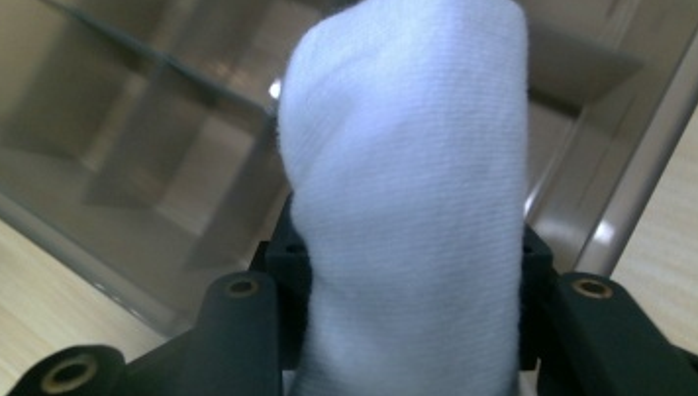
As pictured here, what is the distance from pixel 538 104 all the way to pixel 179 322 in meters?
0.177

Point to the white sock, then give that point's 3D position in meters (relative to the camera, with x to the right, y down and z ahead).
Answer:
(408,193), at (0.009, -0.001, 0.068)

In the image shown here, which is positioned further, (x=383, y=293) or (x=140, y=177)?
(x=140, y=177)

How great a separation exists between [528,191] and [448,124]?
0.479ft

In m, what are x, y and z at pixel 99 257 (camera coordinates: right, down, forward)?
(-0.085, 0.020, 0.146)

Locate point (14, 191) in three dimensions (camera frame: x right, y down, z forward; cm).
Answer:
(-12.6, -0.3, 16.0)

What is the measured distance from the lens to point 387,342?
0.072 m

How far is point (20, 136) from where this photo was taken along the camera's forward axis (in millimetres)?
210

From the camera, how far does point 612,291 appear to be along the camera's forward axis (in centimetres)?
7.0

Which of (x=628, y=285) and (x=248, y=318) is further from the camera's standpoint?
(x=628, y=285)

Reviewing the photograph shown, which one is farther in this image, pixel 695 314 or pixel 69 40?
pixel 69 40

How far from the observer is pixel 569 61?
0.552ft

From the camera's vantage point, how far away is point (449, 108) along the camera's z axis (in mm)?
67

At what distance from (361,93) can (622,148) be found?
0.326ft

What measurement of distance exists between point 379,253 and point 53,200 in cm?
16.0

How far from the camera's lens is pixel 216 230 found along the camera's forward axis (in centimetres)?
18.0

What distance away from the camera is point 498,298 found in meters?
0.071

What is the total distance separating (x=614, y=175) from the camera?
12.3 centimetres
